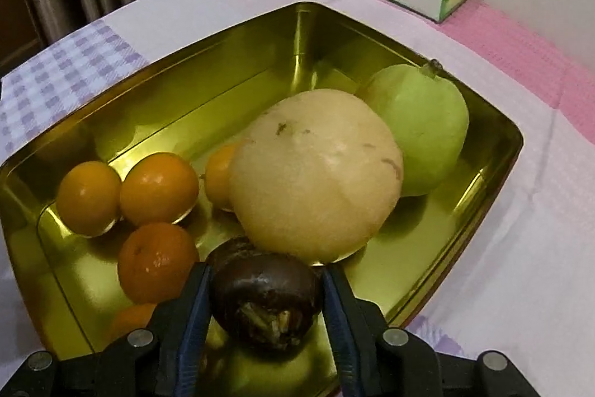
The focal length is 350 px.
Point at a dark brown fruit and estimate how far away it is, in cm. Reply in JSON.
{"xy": [266, 300], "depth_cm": 9.4}
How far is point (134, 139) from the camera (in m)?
0.202
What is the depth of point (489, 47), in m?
0.281
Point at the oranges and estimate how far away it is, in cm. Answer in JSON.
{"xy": [158, 189], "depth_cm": 15.6}
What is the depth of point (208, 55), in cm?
20.0
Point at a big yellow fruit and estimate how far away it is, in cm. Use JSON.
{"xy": [316, 174], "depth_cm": 10.3}
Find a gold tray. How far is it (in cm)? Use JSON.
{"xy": [487, 163], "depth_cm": 17.9}
